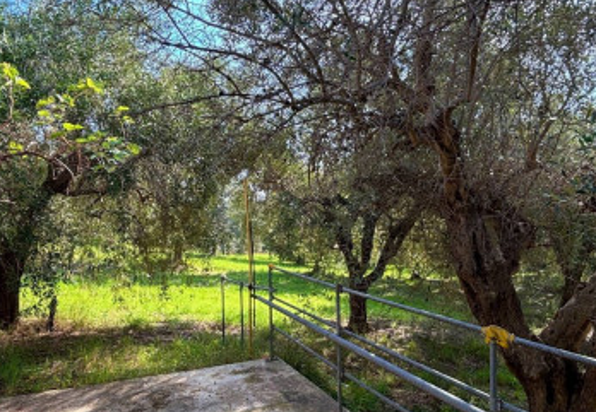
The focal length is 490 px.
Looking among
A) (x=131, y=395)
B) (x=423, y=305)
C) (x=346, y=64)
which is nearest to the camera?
(x=346, y=64)

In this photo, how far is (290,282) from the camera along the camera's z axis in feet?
58.1

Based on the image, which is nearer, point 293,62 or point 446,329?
point 293,62

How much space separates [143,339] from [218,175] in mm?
3856

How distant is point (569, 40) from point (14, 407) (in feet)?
18.1

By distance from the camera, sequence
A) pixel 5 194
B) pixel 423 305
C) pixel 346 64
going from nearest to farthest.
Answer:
pixel 346 64, pixel 5 194, pixel 423 305

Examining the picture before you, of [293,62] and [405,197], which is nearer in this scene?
[293,62]

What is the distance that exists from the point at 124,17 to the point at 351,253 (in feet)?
18.9

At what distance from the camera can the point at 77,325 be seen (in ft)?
29.2

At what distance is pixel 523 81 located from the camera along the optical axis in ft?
13.7

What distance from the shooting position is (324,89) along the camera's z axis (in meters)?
4.02

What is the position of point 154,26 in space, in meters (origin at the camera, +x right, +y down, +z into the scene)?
(-1.32, -1.68, 4.61)

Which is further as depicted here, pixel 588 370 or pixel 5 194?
pixel 5 194

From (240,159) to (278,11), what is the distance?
2.21 metres

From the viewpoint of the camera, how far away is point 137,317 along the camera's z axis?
987 centimetres

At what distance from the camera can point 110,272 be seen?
7526 mm

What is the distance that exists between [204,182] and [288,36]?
10.2 ft

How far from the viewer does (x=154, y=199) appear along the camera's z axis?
6.80 meters

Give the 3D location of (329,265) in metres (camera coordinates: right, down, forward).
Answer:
(0.67, 1.20, 9.84)

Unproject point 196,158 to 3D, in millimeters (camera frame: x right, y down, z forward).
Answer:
(-1169, -564, 5739)

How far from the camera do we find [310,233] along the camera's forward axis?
29.6 ft

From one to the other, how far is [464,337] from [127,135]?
7.40 metres

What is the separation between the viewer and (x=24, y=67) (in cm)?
593
